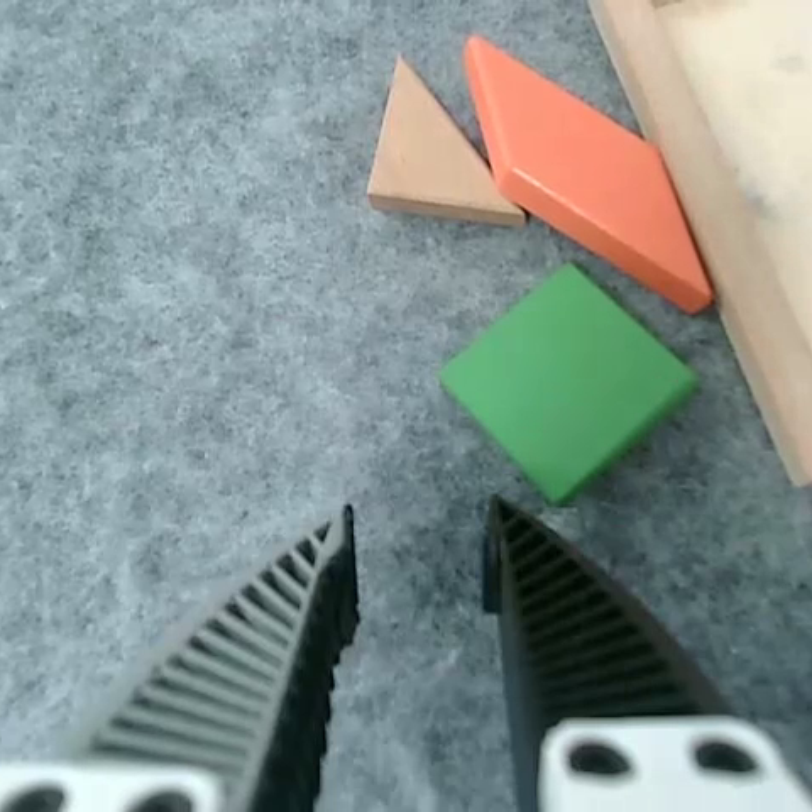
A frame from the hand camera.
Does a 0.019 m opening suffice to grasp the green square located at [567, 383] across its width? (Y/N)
N.
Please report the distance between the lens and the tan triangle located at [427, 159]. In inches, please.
6.1
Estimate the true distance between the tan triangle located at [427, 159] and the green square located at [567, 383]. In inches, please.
2.2
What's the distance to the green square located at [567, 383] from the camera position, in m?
0.136
